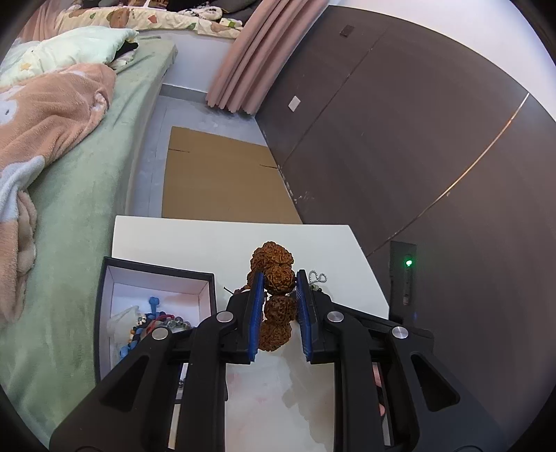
quick check: the white table at pixel [195, 236] or the dark wall panel at pixel [400, 139] closer to cam?
white table
Would you say the bed at pixel [104, 167] is behind the green indicator light at pixel [408, 263], depth-wise, from the camera's view?
Yes
How far back from the lens is the surface at [188, 102], in millimeters? Leave out the unit.
1365
Distance of the surface at [241, 121] from camera < 1100 millimetres?
No
Is the surface at [392, 225] located more distant from the camera compared to the surface at [334, 253]?
Yes
I need to know which of the surface at [291, 102] and the surface at [123, 223] is farther from the camera.
surface at [291, 102]
